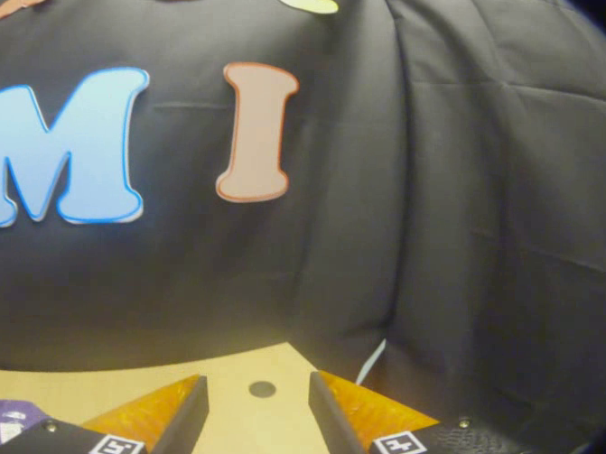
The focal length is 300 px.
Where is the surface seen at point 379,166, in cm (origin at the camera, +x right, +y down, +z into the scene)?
(19.0, -16.9, 69.9)

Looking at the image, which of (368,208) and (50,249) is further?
(368,208)

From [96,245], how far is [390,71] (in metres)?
0.822

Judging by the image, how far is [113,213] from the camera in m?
0.418

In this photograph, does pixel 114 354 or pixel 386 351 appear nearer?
pixel 114 354

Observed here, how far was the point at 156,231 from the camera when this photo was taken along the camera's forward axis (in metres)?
0.466

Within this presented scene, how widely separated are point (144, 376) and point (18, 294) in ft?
1.045

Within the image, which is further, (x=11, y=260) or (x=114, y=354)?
(x=114, y=354)

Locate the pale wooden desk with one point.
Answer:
[256,430]

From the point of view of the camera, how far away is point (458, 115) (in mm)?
606

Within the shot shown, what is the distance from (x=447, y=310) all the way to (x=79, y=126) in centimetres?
84.7

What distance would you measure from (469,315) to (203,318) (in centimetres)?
57.9

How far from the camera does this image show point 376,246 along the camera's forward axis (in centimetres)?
71.9

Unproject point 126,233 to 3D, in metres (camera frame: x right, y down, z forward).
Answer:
(-0.291, 0.004, 0.436)

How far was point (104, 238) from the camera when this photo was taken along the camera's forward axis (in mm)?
416

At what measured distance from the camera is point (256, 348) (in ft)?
2.042

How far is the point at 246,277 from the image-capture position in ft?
1.904

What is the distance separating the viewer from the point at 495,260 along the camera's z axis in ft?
1.782
